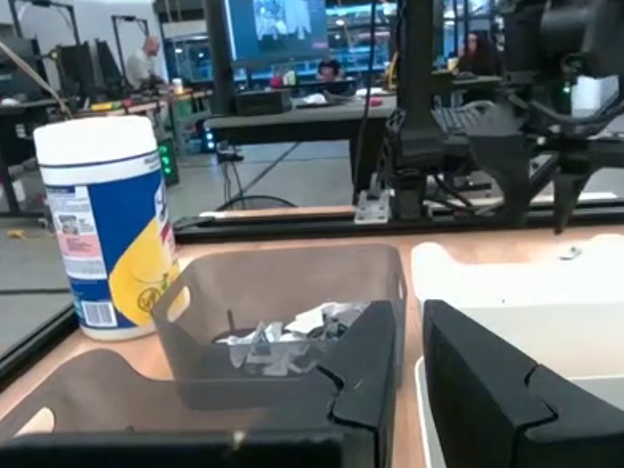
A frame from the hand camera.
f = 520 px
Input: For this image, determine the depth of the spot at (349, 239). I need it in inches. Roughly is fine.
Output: Approximately 30in.
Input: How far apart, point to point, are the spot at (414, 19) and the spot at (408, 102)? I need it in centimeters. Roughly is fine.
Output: My estimate is 10cm.
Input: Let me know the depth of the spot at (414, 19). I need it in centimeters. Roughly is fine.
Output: Close to 64cm.
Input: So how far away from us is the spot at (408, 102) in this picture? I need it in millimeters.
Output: Close to 674mm.
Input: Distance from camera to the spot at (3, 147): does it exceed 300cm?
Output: Yep.
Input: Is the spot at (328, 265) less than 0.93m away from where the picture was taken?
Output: Yep.
